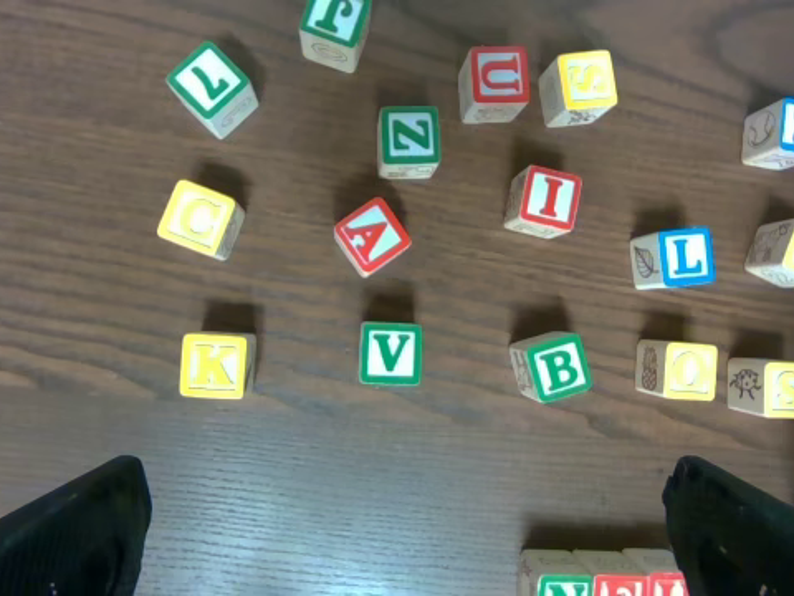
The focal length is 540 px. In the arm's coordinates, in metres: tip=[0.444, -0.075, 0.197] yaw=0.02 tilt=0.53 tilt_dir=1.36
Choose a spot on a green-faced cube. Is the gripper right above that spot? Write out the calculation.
Green-faced cube: pixel (209, 83)
Where the gripper would land: (351, 381)
Offset right in the image ≈ -0.074 m
Offset up in the image ≈ 0.148 m
Image right, in the arm's axes = (cos(yaw), sin(yaw)) = (cos(0.02), sin(0.02)) = (1.000, 0.020)
Image up, in the arm's axes = (-sin(yaw), cos(yaw)) = (-0.020, 1.000)
Move = offset right · image right + offset up · image up = -0.074 · (1.000, 0.020) + 0.148 · (-0.020, 1.000) = (-0.077, 0.147) m
Goal = tip + move = (0.444, -0.075) + (-0.077, 0.147) = (0.367, 0.072) m
Length of the move = √((-0.077)² + 0.147²) = 0.166 m
Lined up (within 0.02 m)? 0.166 ≥ 0.02, so no
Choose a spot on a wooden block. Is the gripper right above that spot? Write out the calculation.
Wooden block: pixel (202, 221)
Where the gripper would land: (351, 381)
Offset right in the image ≈ -0.074 m
Offset up in the image ≈ 0.080 m
Image right, in the arm's axes = (cos(yaw), sin(yaw)) = (cos(0.02), sin(0.02)) = (1.000, 0.020)
Image up, in the arm's axes = (-sin(yaw), cos(yaw)) = (-0.020, 1.000)
Move = offset right · image right + offset up · image up = -0.074 · (1.000, 0.020) + 0.080 · (-0.020, 1.000) = (-0.076, 0.079) m
Goal = tip + move = (0.444, -0.075) + (-0.076, 0.079) = (0.368, 0.004) m
Length of the move = √((-0.076)² + 0.079²) = 0.110 m
Lined up (within 0.02 m)? 0.110 ≥ 0.02, so no
